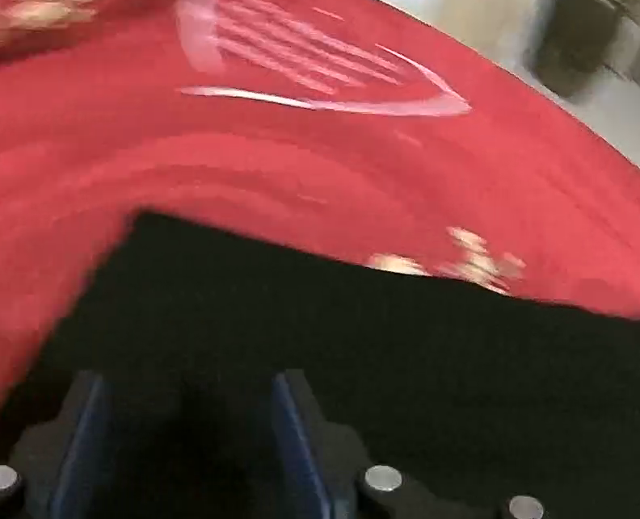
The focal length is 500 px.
How far off is the surface at 377,83 from the surface at 368,478 (millimeters)? Tell me briefly.
It's about 295 millimetres.
How far is the surface at 368,478 from where the picture was taken (millimeters)? Tell me briefly.
80 millimetres from the camera.
If I'm looking through this camera, how far away is the surface at 233,152 (millimeters)? Tell me briefly.
Depth: 250 millimetres.
How far from the camera would you say the surface at 435,402 is (millimeters)? Tell me briefly.
I'd estimate 186 millimetres.
Camera distance of the surface at 545,70 (millimeters)? Tell me briefly.
Around 1686 millimetres.
Does the surface at 440,283 appear deeper in the image than the surface at 377,83? (Y/N)
N
How far does the surface at 507,152 lie from the point of view of this shot (millimeters)? Tell me briefly.
It's 318 millimetres away.
